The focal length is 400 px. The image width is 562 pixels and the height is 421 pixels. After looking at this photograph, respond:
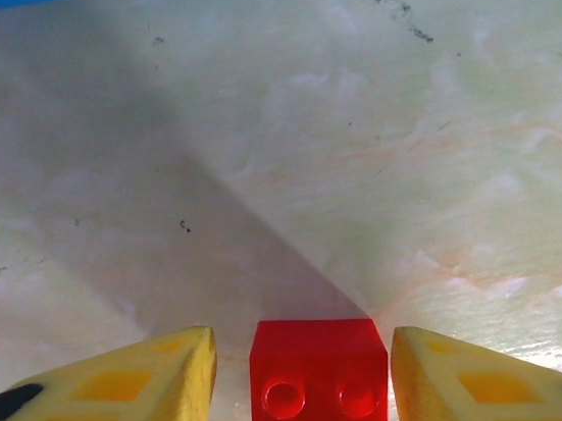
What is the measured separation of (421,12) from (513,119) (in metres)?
0.036

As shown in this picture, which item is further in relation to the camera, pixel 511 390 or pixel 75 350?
pixel 75 350

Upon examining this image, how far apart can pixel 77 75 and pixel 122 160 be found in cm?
2.5

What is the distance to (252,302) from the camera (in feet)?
0.361

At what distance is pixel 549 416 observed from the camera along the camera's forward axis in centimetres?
5.6

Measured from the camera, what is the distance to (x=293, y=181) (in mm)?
105

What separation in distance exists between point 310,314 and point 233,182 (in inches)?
1.62

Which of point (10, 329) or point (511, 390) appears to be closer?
point (511, 390)

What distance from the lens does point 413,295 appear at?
108 millimetres

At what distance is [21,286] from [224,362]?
5.9cm

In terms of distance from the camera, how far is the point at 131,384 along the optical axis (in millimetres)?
73

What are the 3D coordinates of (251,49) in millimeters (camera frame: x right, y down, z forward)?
(-8, -41, 101)

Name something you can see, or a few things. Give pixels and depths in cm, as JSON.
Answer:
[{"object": "small red block", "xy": [318, 375], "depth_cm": 8.9}]

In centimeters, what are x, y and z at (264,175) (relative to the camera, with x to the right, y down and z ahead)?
(-0.4, -0.9, 10.5)

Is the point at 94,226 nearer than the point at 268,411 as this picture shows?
No

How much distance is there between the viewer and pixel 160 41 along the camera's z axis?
0.335 ft

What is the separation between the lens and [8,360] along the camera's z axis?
0.379 ft

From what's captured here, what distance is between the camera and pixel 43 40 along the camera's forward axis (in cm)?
10.4
